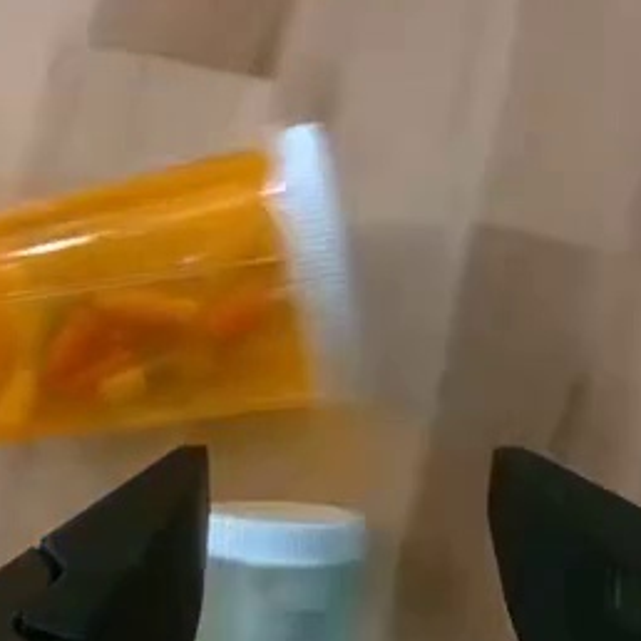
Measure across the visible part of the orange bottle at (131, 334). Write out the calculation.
Real size ≈ 3.9 cm
Opposite edges: (105, 186), (148, 423)
Size in pixels = √((148 − 105)² + (423 − 186)²) = 241 px
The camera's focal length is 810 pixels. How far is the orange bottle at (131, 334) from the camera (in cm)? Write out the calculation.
Distance = focal length × real size / size in pixels = 810 × 3.9 / 241 = 13.1 cm
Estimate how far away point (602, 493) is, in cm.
8.9
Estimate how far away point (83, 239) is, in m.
0.124
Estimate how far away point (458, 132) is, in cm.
15.6
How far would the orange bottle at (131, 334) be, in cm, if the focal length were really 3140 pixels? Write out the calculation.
Distance = focal length × real size / size in pixels = 3140 × 3.9 / 241 = 50.8 cm
